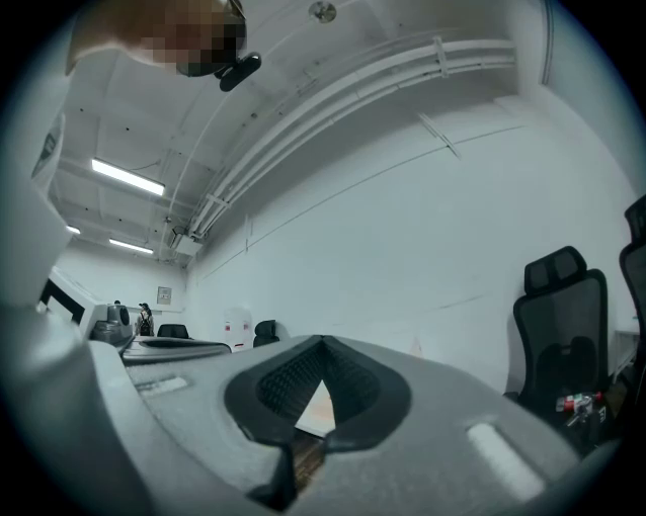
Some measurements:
Q: For my depth test, please say which of the spot at (425, 161) and the spot at (305, 165) is the farther object. Tell me briefly.
A: The spot at (305, 165), I'd say.
Q: Figure out whether the spot at (192, 265) or the spot at (218, 327) is nearer the camera. Tell me briefly.
A: The spot at (218, 327).
Q: Camera distance of the spot at (406, 175)? No need to be exact. Tell me briefly.
A: Somewhere near 103 centimeters.
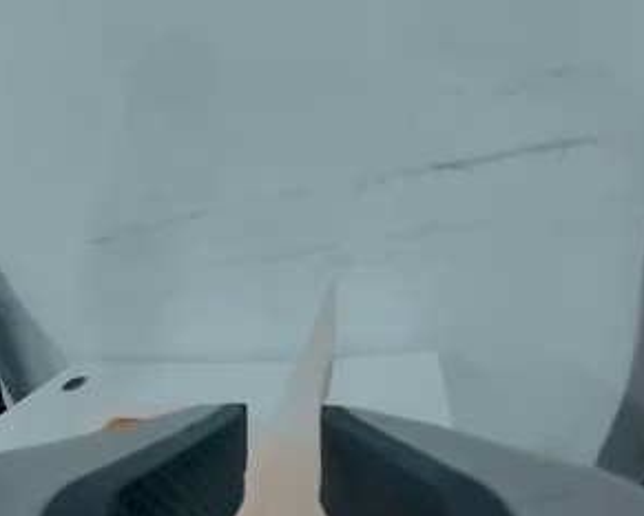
Q: For my depth test, please say which of the spot at (153, 266) and the spot at (313, 111) is the farther object. Tell me briefly.
A: The spot at (153, 266), I'd say.
Q: Figure out whether the spot at (220, 178) or the spot at (25, 366) is nearer the camera. Tell me briefly.
A: The spot at (220, 178).
Q: Camera distance of the spot at (479, 275)? No need to be exact. Tell me briefly.
A: Somewhere near 55 centimeters.
